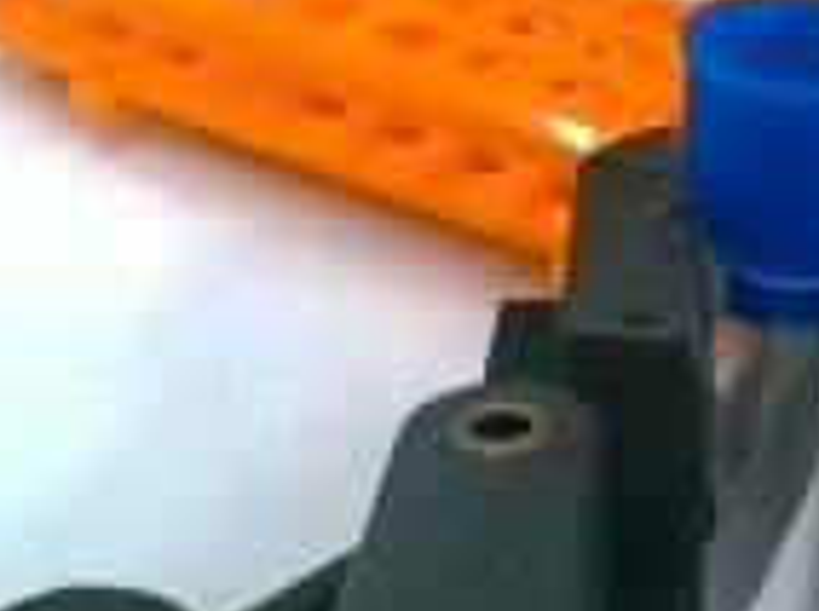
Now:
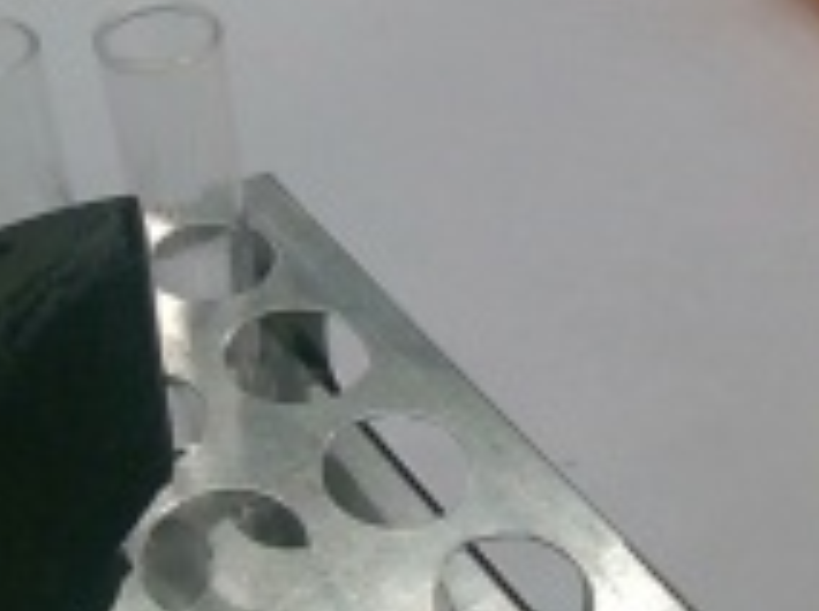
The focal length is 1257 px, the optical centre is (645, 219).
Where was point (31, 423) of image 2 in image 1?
on the gripper
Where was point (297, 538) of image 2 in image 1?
out of view
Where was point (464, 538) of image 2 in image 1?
out of view
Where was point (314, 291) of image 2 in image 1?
out of view
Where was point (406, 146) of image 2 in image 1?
out of view
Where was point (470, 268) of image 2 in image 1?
out of view
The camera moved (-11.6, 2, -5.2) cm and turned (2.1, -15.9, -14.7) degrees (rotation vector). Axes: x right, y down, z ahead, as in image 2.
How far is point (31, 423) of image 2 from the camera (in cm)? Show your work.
In image 1: it moves with the camera, so can't triangulate
Depth ≈ 7.3 cm
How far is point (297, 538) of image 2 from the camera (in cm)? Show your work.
In image 1: out of view, so can't triangulate
Depth ≈ 15.1 cm
